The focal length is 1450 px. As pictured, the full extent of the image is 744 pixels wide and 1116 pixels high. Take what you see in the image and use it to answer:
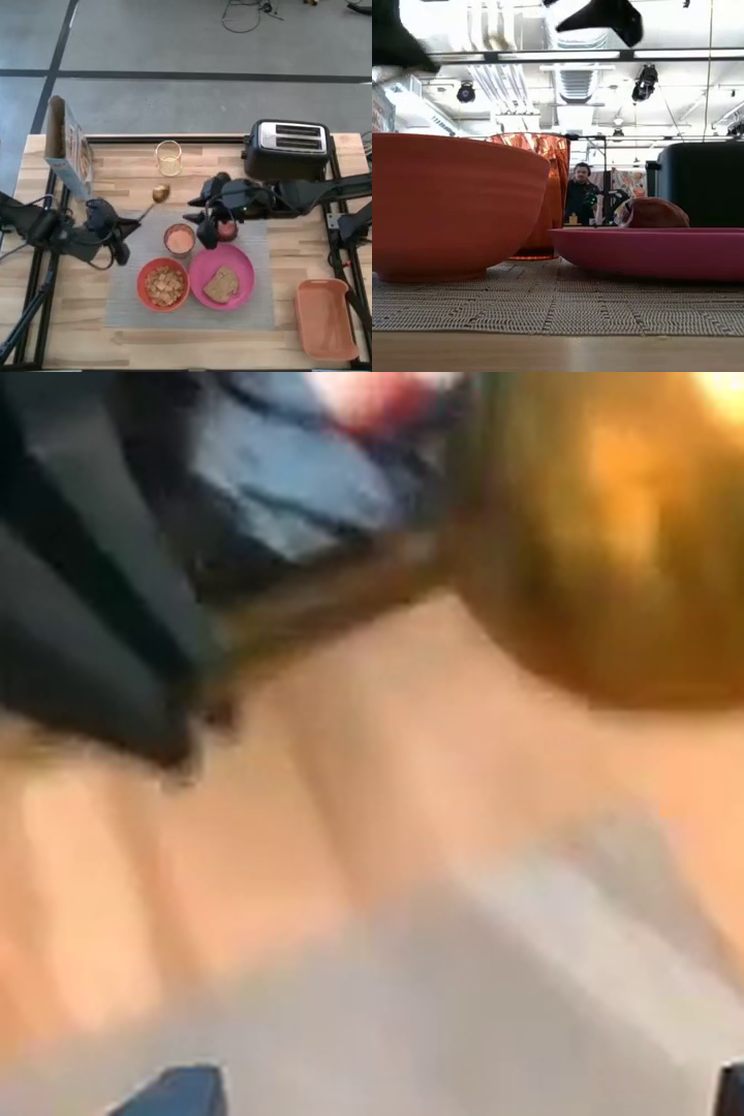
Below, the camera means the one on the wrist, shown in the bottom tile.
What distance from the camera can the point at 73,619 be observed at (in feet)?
0.78

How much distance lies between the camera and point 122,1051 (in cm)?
44.6

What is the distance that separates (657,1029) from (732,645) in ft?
0.91

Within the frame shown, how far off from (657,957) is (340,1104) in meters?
0.10

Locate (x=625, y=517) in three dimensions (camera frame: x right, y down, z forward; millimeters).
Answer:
(26, -23, 151)

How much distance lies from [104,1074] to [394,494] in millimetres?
259

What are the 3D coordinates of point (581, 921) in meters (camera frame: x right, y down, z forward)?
(0.064, 0.055, 0.443)

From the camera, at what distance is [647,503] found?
0.491 feet

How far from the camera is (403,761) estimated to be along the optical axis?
1.666 feet

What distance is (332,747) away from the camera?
0.52 m

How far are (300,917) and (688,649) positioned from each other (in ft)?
1.07

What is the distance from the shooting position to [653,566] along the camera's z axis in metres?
0.15

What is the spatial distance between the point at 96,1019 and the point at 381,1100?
0.10 m

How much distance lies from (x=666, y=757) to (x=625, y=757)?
13 millimetres

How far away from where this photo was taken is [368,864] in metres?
0.48

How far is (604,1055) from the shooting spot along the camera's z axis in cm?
40.9

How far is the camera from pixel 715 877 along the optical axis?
17.59 inches

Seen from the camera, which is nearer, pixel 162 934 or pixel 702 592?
pixel 702 592

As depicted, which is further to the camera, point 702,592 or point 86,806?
point 86,806

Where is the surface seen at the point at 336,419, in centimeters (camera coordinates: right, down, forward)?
(-1.4, -12.9, 60.4)
